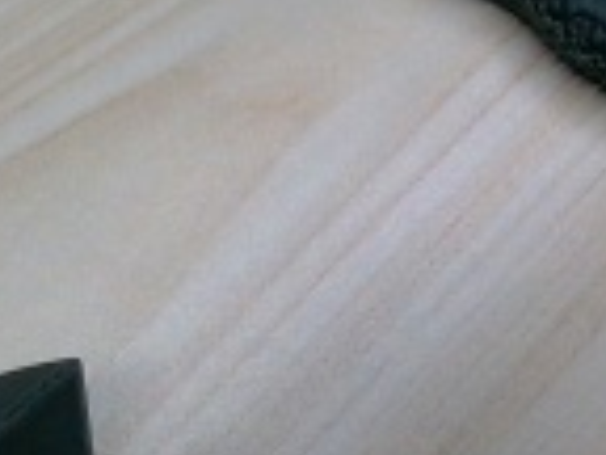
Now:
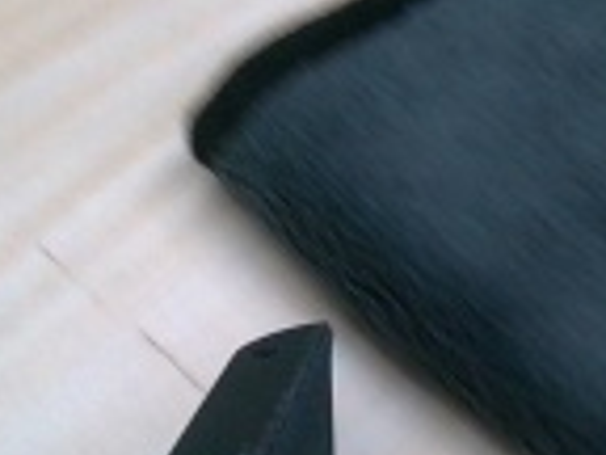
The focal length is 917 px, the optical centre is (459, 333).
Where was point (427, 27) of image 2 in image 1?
out of view
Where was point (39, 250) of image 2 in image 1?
out of view
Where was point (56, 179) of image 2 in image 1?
out of view
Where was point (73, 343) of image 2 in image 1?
out of view
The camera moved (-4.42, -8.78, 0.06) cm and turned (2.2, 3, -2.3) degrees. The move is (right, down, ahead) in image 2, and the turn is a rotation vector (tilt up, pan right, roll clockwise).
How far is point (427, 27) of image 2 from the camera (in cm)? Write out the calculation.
Match in image 1: out of view, so can't triangulate
Depth ~ 17.5 cm
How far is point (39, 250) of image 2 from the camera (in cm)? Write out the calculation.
Match in image 1: out of view, so can't triangulate
Depth ~ 15.9 cm
